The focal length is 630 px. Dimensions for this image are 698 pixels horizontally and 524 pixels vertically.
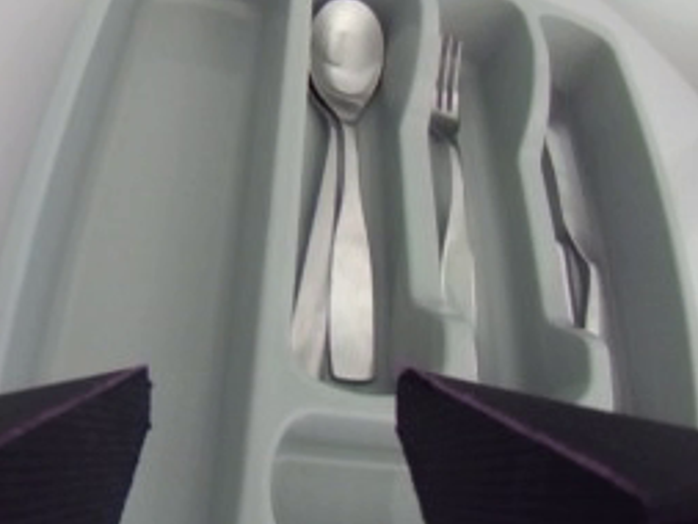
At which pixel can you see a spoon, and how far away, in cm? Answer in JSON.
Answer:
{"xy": [343, 169], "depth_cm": 28.0}

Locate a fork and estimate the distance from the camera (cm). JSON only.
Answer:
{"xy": [451, 169], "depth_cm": 30.7}

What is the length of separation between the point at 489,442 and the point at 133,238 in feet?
0.61

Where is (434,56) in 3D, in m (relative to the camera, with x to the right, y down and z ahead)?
(0.042, -0.096, 0.285)

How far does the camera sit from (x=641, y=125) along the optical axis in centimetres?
31.0

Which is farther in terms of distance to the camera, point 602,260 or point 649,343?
point 602,260

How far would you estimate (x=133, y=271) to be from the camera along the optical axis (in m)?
0.23

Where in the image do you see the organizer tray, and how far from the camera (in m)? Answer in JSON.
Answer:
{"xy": [158, 169], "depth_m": 0.256}

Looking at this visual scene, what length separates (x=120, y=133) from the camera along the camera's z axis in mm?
257

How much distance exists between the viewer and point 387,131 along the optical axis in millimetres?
294

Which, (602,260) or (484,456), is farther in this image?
(602,260)

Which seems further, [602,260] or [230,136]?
[602,260]

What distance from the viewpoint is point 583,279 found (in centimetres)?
30.4

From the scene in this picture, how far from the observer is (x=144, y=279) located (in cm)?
23.2

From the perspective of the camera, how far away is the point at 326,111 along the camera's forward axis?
0.30 m

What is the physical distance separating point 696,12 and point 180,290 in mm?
701

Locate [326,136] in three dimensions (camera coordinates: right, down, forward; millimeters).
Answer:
(-10, -59, 294)

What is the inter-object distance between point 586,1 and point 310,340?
40.9 cm

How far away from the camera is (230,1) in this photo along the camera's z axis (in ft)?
1.02

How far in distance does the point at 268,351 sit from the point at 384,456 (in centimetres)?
6.1

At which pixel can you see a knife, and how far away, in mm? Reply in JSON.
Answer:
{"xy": [566, 238], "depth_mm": 314}
